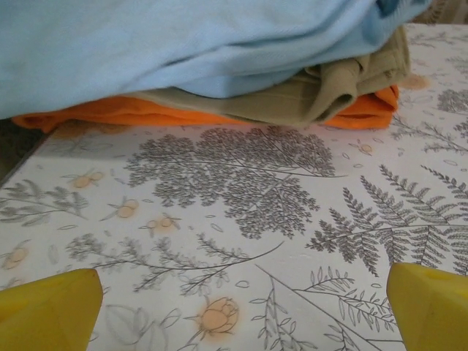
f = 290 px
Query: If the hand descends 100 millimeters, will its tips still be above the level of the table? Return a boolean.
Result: False.
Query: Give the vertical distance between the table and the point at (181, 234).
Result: 0 millimeters.
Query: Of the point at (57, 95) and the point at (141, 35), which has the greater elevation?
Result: The point at (141, 35).
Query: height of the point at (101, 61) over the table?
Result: 79 millimeters.
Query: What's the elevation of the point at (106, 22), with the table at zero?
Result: 92 millimeters.
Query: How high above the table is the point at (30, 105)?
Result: 53 millimeters.
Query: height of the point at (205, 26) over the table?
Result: 95 millimeters.
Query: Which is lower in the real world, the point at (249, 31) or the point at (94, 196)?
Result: The point at (94, 196).
